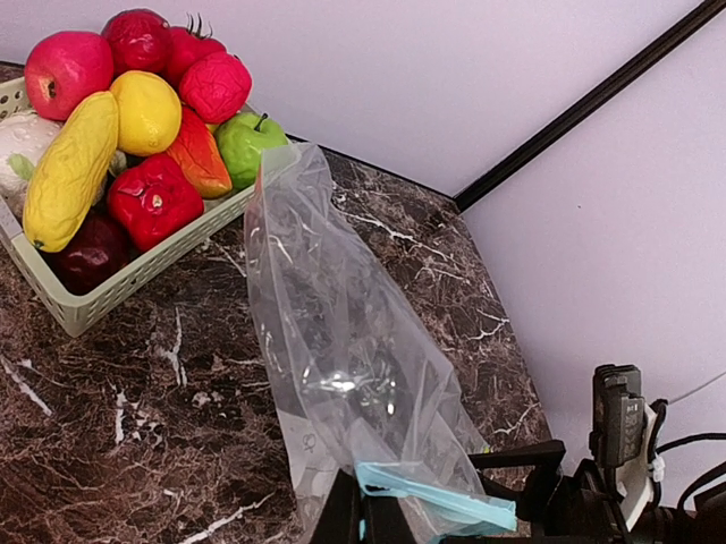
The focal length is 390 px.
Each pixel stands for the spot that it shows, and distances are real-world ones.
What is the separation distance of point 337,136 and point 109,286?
499mm

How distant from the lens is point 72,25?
0.31 meters

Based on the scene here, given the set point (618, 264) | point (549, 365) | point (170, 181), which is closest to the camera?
point (170, 181)

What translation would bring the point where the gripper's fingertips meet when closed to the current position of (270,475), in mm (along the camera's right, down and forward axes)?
(-72, 115, 199)

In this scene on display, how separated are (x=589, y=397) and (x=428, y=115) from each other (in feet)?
2.02

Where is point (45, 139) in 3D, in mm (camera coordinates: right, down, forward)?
(-226, -98, 212)

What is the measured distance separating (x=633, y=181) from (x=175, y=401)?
0.82 meters

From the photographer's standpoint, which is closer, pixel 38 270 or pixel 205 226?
pixel 38 270

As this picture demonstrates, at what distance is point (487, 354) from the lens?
607 millimetres

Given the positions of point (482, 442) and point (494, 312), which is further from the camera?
point (494, 312)

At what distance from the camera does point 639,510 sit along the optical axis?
14.9cm

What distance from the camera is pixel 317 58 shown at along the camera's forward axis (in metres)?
0.48

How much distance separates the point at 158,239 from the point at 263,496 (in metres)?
0.22

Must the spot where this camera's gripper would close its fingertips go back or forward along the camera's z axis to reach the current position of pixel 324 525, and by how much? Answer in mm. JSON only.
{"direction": "back", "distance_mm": 28}

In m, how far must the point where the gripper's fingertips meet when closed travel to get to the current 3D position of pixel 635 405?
0.15

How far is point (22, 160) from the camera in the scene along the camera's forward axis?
192mm

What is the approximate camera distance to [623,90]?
62.6cm

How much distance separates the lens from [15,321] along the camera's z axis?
21.3 centimetres

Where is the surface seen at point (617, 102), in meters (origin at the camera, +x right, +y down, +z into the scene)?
(0.560, -0.362, 0.637)

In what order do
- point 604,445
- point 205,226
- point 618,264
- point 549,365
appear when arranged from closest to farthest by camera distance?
point 604,445 → point 205,226 → point 618,264 → point 549,365

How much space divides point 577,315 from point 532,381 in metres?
0.16

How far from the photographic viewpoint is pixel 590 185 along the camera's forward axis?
27.00 inches

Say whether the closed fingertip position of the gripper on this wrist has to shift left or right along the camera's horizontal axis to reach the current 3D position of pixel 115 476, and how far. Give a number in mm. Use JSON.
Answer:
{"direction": "left", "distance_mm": 170}

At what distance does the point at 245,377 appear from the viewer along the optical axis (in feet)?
1.07

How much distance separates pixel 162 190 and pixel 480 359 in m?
0.51

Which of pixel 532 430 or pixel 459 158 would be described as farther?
pixel 459 158

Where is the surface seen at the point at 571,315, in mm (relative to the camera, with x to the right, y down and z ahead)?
(436, 85, 694)
